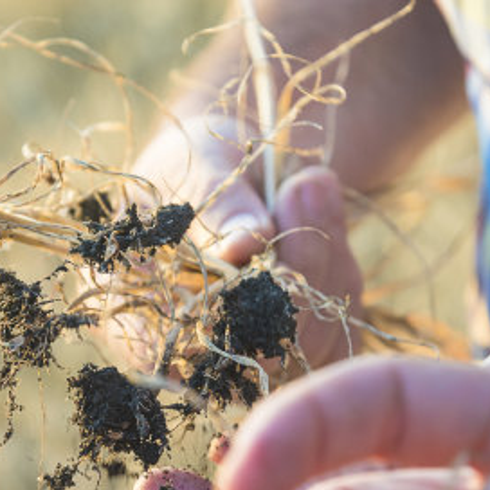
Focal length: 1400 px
Along the camera's viewing axis, the clump of soil at column 18, row 332 is 365 millimeters out.
